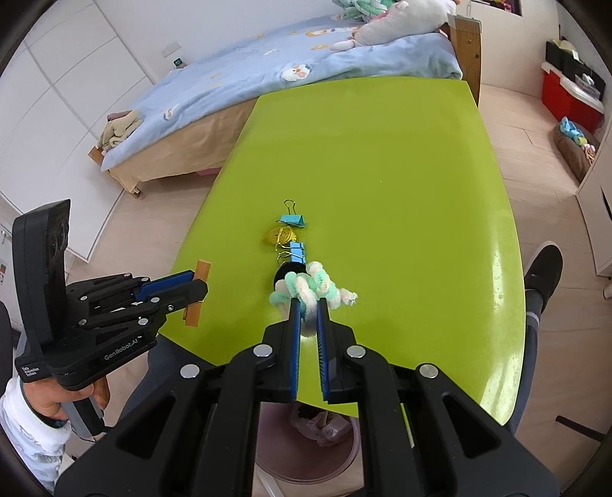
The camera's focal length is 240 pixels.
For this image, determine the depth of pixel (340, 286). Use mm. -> 222 mm
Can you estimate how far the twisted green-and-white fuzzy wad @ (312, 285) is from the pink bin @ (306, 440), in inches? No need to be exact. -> 20 in
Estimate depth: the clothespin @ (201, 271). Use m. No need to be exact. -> 0.19 m
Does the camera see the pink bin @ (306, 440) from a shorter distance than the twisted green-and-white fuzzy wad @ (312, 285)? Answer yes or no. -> no
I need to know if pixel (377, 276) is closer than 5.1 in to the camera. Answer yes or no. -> no
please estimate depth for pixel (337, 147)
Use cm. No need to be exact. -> 32 cm
